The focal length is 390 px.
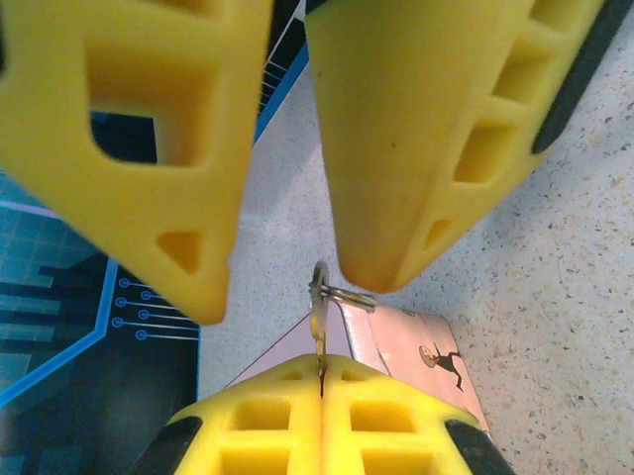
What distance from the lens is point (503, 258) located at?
22.1 centimetres

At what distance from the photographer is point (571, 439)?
0.174 metres

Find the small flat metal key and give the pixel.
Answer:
[317,334]

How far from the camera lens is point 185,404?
622 millimetres

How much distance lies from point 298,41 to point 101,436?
25.16 inches

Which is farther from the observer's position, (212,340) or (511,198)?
(212,340)

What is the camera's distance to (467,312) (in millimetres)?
234

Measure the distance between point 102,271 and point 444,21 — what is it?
73.2 cm

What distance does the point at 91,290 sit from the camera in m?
0.638

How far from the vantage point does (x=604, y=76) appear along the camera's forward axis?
0.644ft

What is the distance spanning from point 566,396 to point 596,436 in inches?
0.73

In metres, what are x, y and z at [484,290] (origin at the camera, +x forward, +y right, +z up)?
(0.227, 0.099, -0.032)

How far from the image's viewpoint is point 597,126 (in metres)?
0.194

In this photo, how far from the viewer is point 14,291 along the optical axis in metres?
0.577

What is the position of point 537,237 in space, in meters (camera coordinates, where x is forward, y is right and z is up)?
(0.208, 0.119, 0.000)

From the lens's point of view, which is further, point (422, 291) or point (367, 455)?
point (422, 291)

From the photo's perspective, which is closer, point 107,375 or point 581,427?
point 581,427

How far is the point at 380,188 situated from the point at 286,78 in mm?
590
